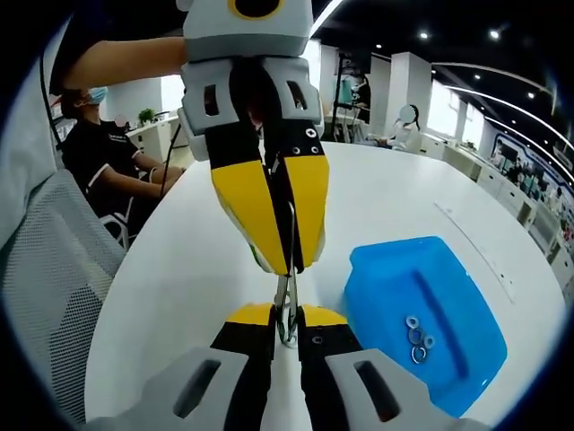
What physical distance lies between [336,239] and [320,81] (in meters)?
4.32

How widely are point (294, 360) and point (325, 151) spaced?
0.57m

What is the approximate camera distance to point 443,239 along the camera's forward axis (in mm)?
239

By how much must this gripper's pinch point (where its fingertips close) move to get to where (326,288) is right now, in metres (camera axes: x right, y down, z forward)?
(0.033, 0.006, 0.051)

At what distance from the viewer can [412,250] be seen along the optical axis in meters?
0.16

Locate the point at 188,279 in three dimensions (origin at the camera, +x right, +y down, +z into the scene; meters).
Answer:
(-0.105, 0.063, 0.173)

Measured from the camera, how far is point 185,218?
256mm

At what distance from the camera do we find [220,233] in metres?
0.23

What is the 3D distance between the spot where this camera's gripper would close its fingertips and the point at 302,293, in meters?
0.05

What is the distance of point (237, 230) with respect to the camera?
0.794 feet

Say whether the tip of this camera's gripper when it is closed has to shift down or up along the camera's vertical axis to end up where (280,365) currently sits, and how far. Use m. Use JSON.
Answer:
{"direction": "down", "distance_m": 0.050}

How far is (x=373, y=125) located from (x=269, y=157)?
185.76 inches

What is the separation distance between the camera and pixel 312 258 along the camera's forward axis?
7.6 centimetres

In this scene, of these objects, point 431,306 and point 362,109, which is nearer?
point 431,306

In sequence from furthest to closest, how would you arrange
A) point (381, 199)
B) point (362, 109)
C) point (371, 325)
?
point (362, 109) → point (381, 199) → point (371, 325)

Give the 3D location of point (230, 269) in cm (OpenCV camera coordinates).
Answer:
(-6.2, 5.3, 19.0)

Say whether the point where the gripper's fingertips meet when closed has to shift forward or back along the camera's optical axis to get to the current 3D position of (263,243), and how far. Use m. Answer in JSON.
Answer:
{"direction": "back", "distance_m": 0.056}

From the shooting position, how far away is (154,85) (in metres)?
2.76

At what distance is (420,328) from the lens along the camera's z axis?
12.8 centimetres

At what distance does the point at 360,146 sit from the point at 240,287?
70.6 centimetres

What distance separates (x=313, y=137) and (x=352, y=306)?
144 millimetres

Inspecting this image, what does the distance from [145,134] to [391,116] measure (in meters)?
4.94

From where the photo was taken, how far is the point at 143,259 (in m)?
0.18

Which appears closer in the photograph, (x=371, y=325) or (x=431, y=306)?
(x=371, y=325)

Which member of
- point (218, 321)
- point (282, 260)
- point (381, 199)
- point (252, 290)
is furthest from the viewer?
point (381, 199)

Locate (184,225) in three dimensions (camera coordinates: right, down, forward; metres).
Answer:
(-0.149, 0.009, 0.243)

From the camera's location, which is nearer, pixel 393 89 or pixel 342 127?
pixel 342 127
